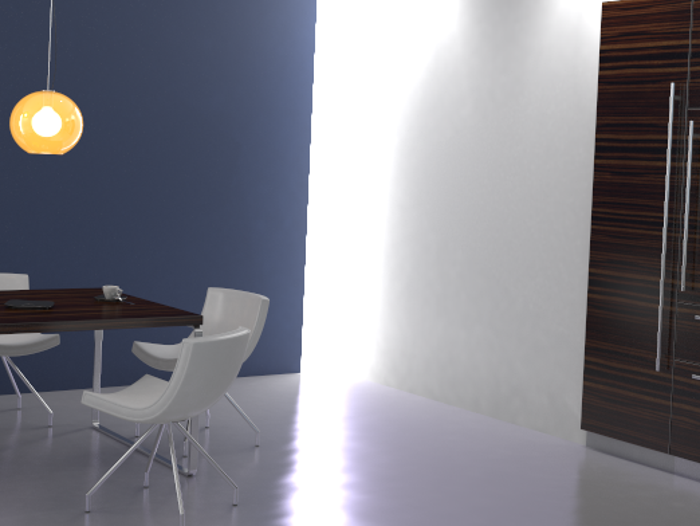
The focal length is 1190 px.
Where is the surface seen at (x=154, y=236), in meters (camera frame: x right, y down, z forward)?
(-1.30, -0.17, 7.85)

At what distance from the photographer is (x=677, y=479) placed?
20.9 feet

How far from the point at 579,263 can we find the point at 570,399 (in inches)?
30.8

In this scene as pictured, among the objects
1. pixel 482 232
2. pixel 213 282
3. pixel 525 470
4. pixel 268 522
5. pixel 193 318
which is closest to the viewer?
pixel 268 522

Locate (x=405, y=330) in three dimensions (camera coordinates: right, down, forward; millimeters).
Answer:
(371, 456, 8213)

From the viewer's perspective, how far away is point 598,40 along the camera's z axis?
22.4 ft

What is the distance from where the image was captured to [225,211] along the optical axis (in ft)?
26.8

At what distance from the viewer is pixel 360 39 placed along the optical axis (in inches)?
337

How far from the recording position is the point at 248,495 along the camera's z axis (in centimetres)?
553

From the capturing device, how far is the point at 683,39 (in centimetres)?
629

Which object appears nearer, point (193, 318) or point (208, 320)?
point (193, 318)

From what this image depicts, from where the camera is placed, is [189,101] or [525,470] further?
[189,101]

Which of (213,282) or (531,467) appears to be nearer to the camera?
(531,467)

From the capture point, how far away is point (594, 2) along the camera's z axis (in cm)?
683

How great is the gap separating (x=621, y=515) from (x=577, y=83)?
2.54 metres

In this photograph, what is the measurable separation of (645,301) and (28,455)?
3.33m

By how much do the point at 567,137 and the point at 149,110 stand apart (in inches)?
106

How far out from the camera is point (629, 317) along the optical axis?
6624 millimetres

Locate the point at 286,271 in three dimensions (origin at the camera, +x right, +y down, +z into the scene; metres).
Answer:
(-0.46, 0.06, 8.52)

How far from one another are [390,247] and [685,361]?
250 centimetres

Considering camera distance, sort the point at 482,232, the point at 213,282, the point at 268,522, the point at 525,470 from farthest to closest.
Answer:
1. the point at 213,282
2. the point at 482,232
3. the point at 525,470
4. the point at 268,522

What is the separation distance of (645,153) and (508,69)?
1217mm

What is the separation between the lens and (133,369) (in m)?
7.85
